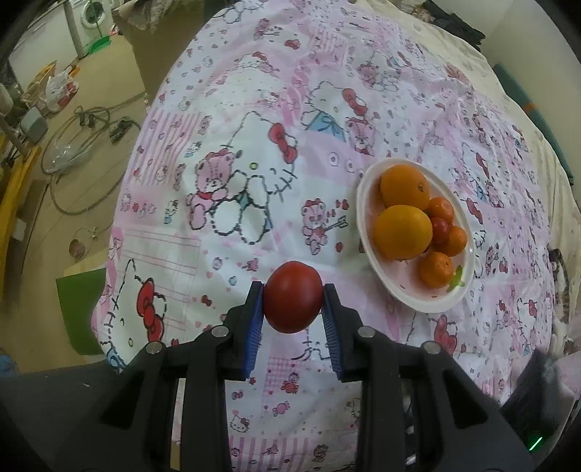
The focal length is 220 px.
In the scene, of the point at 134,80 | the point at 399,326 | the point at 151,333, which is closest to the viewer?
the point at 151,333

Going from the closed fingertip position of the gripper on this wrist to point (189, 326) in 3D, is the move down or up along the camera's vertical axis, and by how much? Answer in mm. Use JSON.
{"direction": "down", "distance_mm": 39}

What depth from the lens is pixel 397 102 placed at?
303 millimetres

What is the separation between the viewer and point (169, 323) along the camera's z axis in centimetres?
15.2

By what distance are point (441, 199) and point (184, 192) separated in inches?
11.75

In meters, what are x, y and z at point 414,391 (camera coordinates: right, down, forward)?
(0.043, 0.055, 0.055)

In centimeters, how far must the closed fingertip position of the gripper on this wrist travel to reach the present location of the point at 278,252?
6.7

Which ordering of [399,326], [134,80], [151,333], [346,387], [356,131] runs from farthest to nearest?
[134,80], [356,131], [399,326], [346,387], [151,333]

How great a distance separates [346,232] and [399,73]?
15.50 inches

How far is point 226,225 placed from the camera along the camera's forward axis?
18.4 centimetres

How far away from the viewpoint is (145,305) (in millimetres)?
162

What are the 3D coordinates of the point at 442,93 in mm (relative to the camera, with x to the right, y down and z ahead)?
(348, -322, 354)

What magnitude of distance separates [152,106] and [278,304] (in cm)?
27.3

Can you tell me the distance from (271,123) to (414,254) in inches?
7.82

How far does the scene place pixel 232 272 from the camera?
17.4 centimetres

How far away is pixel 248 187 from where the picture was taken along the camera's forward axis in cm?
19.4

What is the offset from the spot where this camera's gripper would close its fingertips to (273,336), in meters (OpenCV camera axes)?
(-0.015, 0.050, 0.040)

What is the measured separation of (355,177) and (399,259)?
0.103 meters

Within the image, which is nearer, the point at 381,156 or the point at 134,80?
the point at 381,156

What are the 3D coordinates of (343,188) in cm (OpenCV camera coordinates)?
(5.6, -4.8, 23.3)

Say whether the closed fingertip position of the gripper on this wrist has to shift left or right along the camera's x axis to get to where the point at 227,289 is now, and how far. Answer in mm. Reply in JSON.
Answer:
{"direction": "left", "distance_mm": 50}

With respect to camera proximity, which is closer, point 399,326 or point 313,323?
point 313,323

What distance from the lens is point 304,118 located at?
0.245 m

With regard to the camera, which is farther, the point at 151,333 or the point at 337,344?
the point at 151,333

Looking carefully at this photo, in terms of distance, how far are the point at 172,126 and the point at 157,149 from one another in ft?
0.113

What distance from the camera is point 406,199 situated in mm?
218

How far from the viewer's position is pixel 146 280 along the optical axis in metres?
0.171
